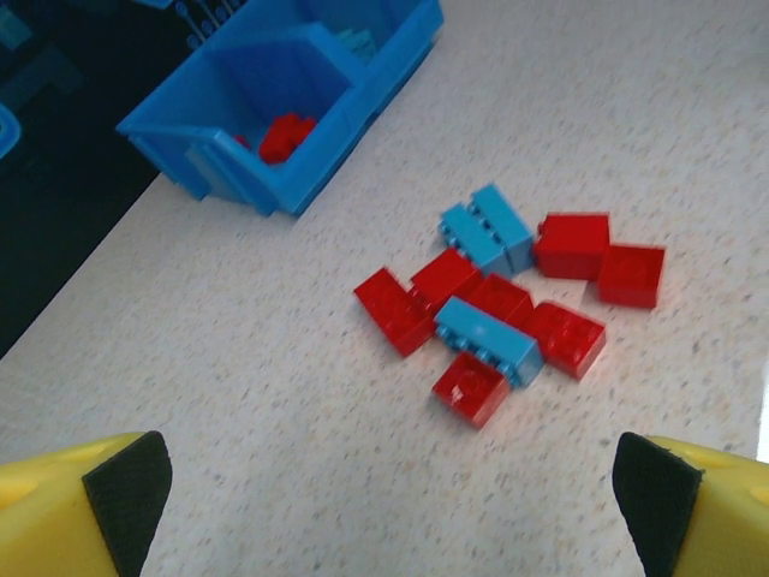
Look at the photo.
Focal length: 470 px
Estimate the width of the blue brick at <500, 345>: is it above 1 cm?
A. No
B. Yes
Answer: B.
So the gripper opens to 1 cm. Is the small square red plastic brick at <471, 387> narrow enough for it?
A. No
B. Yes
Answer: A.
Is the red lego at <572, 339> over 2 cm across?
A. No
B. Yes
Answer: B.
